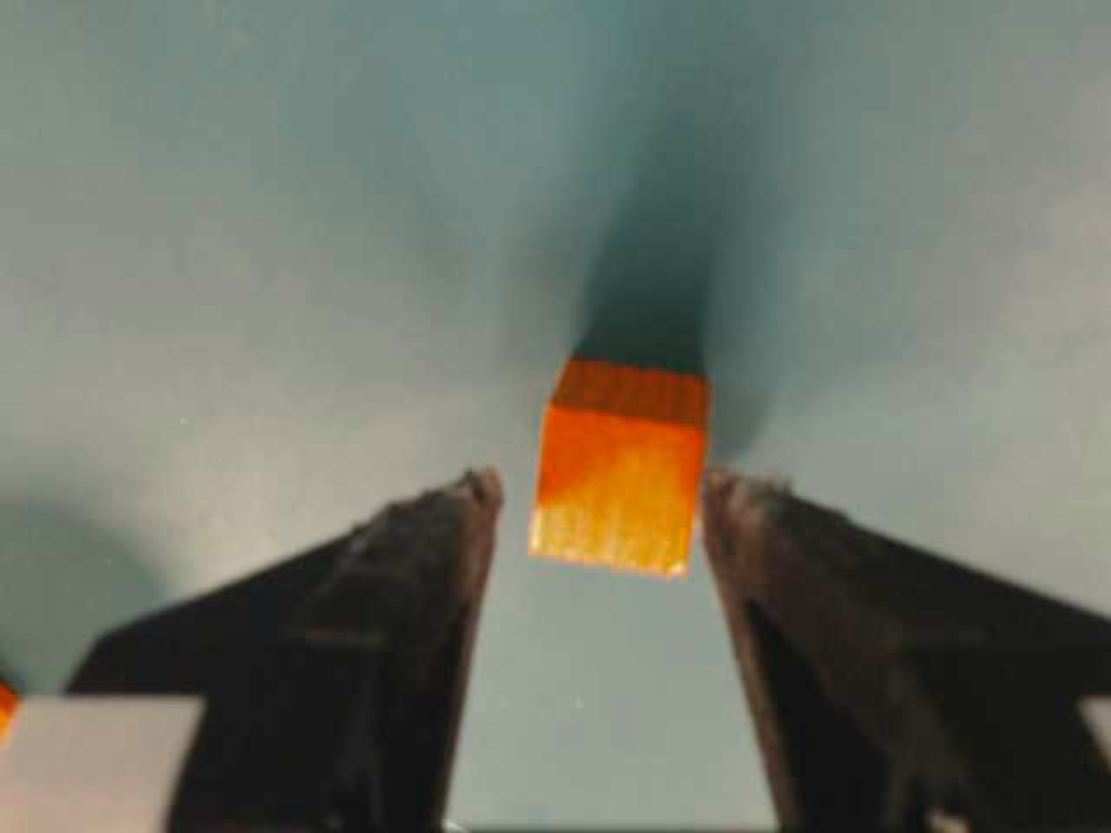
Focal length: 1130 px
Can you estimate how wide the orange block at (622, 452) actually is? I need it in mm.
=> Around 21 millimeters.
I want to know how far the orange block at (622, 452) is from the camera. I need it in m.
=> Around 0.145 meters.
